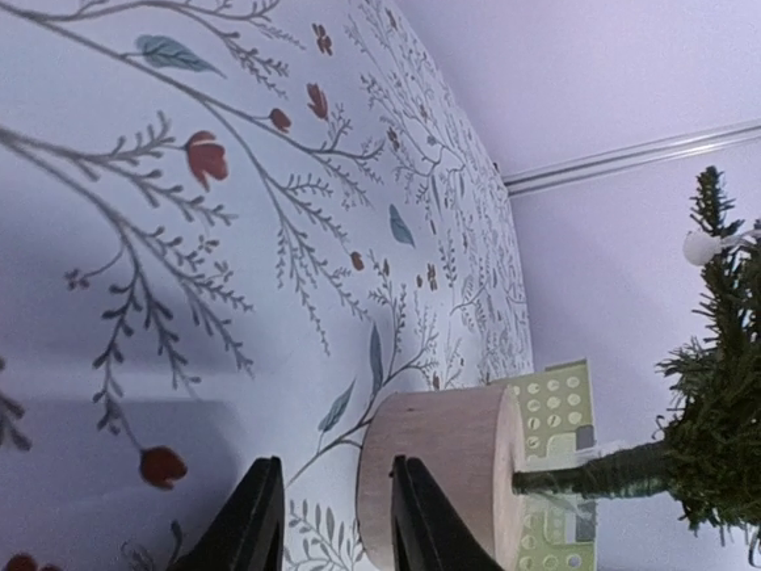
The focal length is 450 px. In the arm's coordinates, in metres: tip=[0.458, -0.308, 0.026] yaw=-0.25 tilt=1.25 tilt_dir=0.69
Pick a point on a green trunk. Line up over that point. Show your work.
Green trunk: pixel (631, 473)
Spot straight below the gripper: (261, 470)
Error right in the picture ~ 0.082 m
Error up in the picture ~ -0.013 m
Picture right, in the arm's axes = (cos(yaw), sin(yaw)) = (cos(-0.25), sin(-0.25)) = (0.969, -0.247)
Picture up, in the arm's axes = (-sin(yaw), cos(yaw)) = (0.247, 0.969)
Move = error right * picture right + error up * picture up = 0.082 * (0.969, -0.247) + (-0.013) * (0.247, 0.969) = (0.076, -0.033) m
Goal = tip + move = (0.458, -0.308) + (0.076, -0.033) = (0.534, -0.341) m
Distance to move = sqrt(0.076**2 + (-0.033)**2) = 0.083 m
Lined up already (within 0.02 m)? 0.083 >= 0.02, so no
